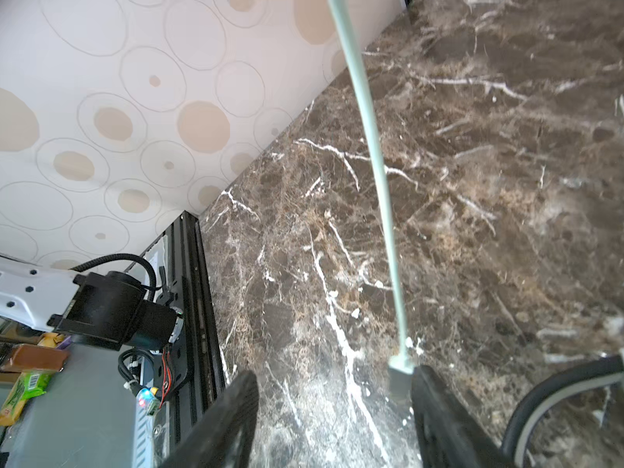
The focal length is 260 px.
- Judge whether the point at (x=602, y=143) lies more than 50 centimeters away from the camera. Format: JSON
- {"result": false}
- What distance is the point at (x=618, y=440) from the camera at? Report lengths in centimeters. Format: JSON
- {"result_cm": 14.6}
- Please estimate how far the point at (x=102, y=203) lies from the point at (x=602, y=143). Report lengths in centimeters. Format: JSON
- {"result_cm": 82.2}
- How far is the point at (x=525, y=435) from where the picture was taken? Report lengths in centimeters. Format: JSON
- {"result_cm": 15.0}
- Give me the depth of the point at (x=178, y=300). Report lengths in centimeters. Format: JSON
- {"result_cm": 48.4}
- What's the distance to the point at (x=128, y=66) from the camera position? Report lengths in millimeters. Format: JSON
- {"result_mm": 505}
